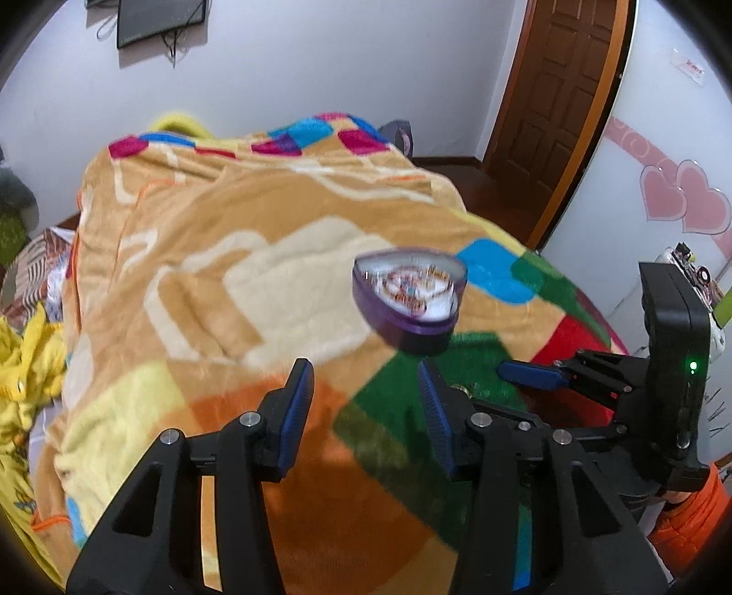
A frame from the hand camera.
The estimated width of the purple heart-shaped tin is 8.8 centimetres.
In this image, the depth of the patchwork blanket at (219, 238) is roughly 26.1 centimetres.
Checking the purple heart-shaped tin against the brown door, the one with less depth is the purple heart-shaped tin.
